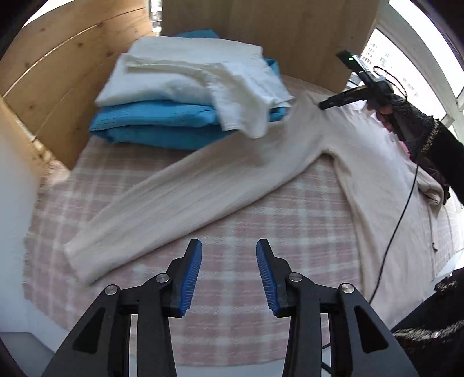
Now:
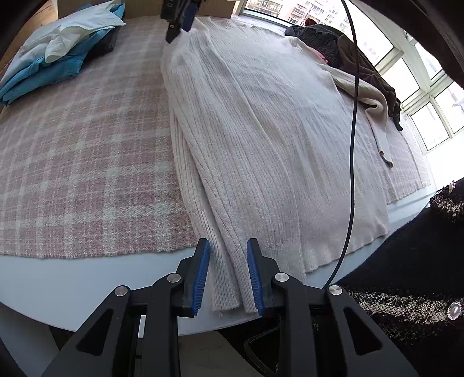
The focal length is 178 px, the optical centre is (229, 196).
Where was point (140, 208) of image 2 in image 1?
hidden
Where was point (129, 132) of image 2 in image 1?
[336, 265]
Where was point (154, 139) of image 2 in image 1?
[350, 271]
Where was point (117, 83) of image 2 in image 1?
[312, 200]
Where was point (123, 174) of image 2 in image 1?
hidden
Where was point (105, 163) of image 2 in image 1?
hidden
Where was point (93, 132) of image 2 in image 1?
[311, 261]
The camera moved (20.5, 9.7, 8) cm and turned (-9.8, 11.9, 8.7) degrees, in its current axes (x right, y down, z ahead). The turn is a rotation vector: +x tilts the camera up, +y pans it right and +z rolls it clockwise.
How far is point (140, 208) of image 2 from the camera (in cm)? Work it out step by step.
In image 1: hidden, so can't triangulate
Estimated depth ≈ 13.1 cm
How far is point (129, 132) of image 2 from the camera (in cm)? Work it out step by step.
In image 1: (336, 265)
Lens distortion: too large to triangulate
Estimated depth ≈ 14.6 cm
